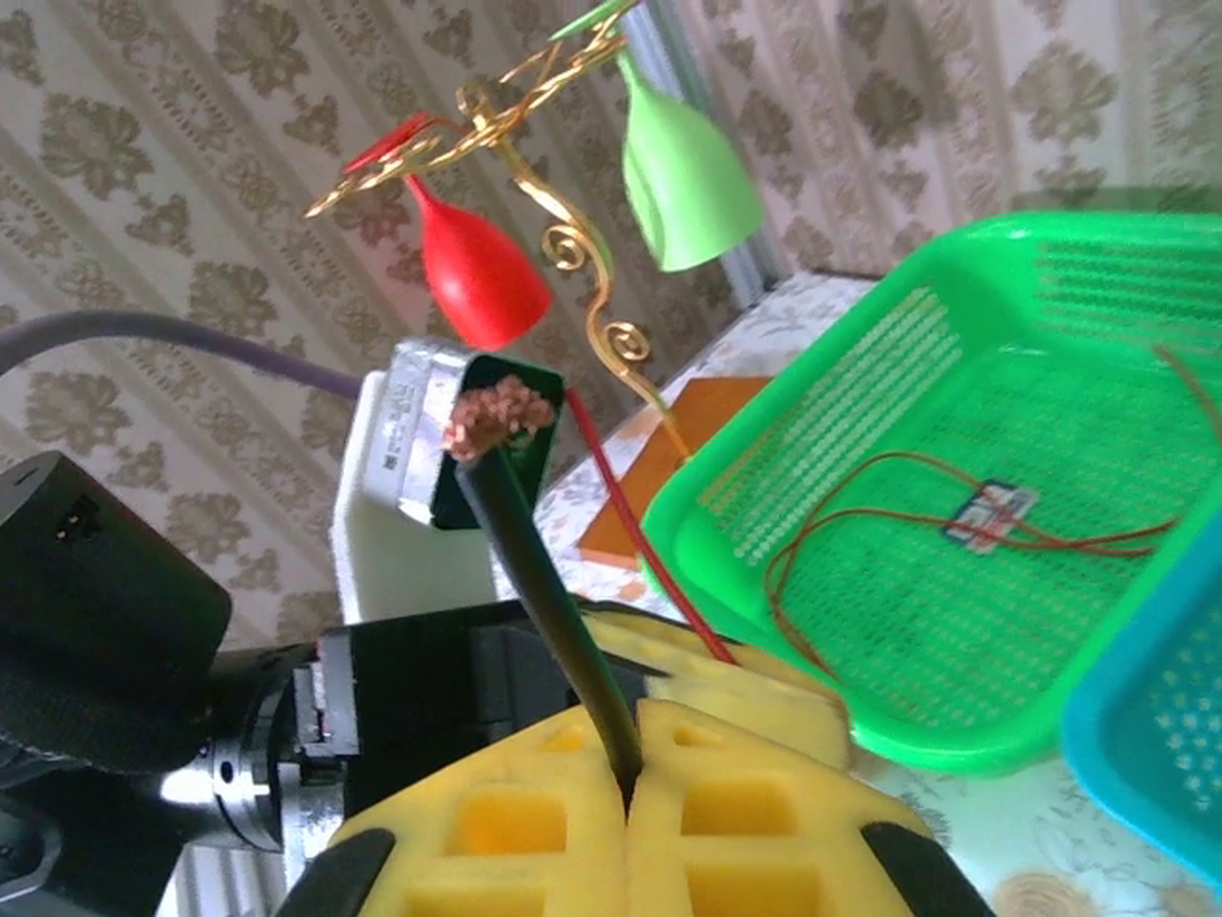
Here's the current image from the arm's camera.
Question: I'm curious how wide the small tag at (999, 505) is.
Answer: 3.1 cm

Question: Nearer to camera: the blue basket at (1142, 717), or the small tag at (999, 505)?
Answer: the blue basket

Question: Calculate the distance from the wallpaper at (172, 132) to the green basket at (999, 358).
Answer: 64.0 cm

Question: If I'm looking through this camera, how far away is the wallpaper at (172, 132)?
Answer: 54.6 cm

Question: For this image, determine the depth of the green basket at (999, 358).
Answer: 55.9 cm

